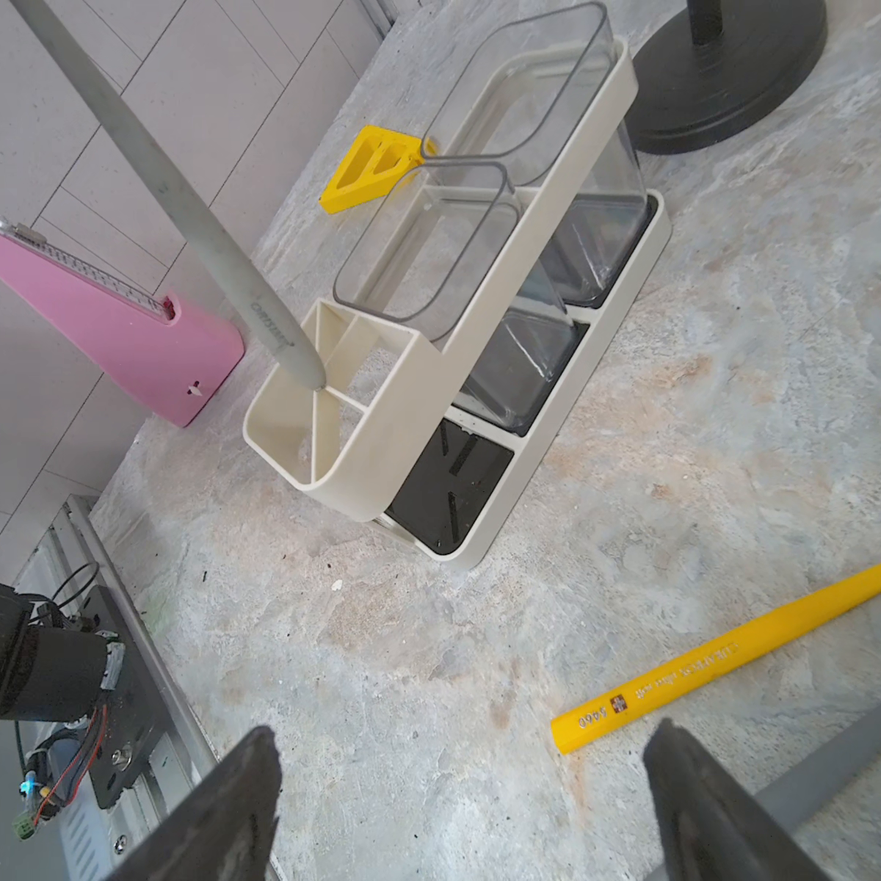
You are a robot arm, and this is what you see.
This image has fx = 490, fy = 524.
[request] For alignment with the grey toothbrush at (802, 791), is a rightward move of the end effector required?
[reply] Yes.
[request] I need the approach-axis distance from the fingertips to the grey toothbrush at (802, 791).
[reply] 4 cm.
